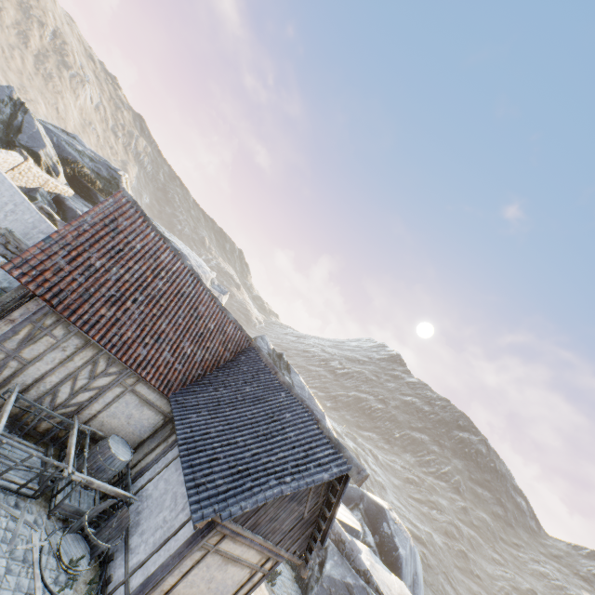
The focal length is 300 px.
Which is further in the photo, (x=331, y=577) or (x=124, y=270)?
(x=331, y=577)

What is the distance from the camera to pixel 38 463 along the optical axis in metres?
7.44

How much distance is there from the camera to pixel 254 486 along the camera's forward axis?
6.72 metres

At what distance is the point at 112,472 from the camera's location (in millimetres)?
8234

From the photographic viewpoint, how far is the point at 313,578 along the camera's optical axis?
1488 cm

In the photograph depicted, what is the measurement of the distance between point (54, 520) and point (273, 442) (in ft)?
17.2

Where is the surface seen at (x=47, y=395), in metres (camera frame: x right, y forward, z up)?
(-6.59, 7.86, -2.59)

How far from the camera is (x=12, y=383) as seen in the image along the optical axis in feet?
24.4

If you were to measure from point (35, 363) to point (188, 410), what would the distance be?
158 inches

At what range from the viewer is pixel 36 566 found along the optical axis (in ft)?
19.4

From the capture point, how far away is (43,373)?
7.68m

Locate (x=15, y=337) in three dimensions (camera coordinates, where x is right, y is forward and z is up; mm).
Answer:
(-6813, 7184, -977)

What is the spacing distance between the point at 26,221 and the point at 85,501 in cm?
1026

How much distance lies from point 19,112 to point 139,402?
21.1 m

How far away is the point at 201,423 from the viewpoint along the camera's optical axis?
27.6ft

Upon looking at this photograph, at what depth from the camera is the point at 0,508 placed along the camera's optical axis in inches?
242

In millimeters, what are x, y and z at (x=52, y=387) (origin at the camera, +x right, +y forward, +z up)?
(-6491, 7883, -2377)

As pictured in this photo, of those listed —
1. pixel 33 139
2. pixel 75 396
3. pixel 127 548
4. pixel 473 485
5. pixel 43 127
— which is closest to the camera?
pixel 127 548

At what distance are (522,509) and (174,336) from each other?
355ft

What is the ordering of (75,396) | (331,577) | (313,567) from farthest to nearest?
1. (313,567)
2. (331,577)
3. (75,396)

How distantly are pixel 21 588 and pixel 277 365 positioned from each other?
2413 centimetres

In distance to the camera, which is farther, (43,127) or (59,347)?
(43,127)

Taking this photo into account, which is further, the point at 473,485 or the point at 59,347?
the point at 473,485
